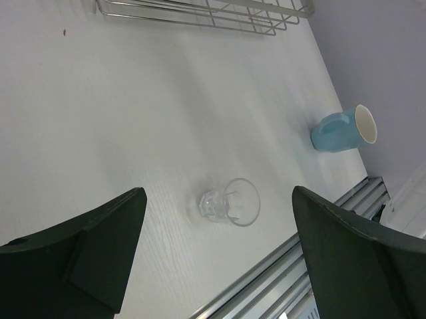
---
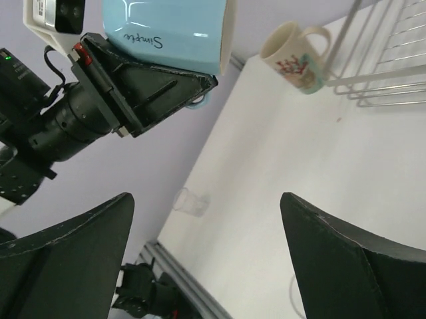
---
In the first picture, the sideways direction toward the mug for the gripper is right.
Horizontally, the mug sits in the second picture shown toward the right.
